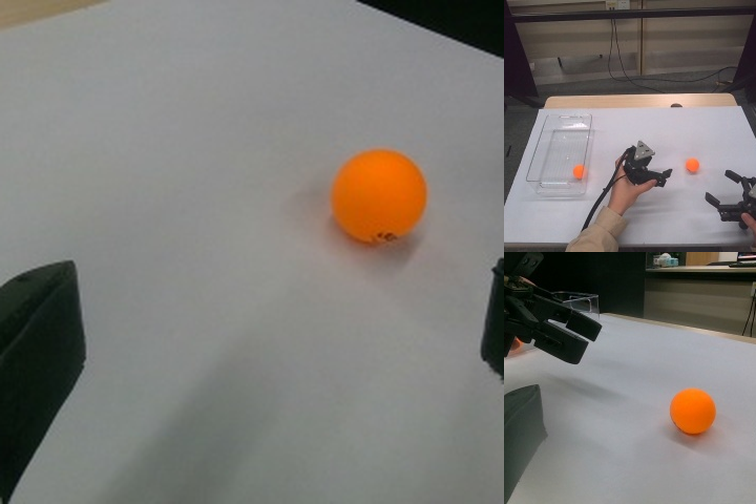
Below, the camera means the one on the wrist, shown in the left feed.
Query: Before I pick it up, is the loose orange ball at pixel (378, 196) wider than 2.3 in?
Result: no
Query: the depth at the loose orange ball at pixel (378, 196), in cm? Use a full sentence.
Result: The z-distance from the camera to the loose orange ball at pixel (378, 196) is 18.0 cm.
